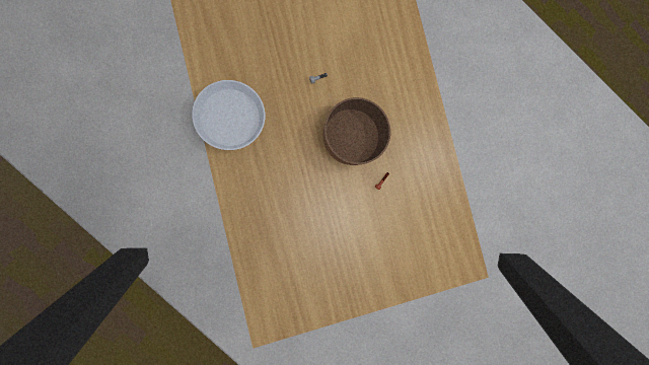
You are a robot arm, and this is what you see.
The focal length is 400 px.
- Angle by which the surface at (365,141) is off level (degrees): 0
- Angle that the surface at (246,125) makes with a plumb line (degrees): 90
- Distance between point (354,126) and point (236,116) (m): 0.142
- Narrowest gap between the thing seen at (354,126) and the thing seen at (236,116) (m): 0.069
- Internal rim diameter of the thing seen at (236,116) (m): 0.078
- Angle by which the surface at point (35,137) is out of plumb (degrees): 90
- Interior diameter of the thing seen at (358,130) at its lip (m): 0.074
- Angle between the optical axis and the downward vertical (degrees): 9
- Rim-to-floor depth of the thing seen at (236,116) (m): 0.013
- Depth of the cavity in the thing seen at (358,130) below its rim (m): 0.033
